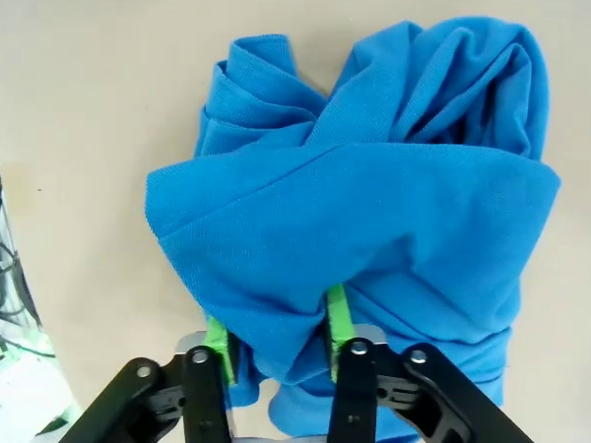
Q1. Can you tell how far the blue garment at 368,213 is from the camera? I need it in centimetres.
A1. 11.2 centimetres

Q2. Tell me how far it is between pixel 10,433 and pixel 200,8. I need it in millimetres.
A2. 655 millimetres

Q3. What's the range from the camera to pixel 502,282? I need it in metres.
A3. 0.114 metres

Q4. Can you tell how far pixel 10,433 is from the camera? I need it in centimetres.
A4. 37.0 centimetres

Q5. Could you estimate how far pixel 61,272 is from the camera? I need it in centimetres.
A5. 23.4 centimetres

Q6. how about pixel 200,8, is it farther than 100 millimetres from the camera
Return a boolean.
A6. true

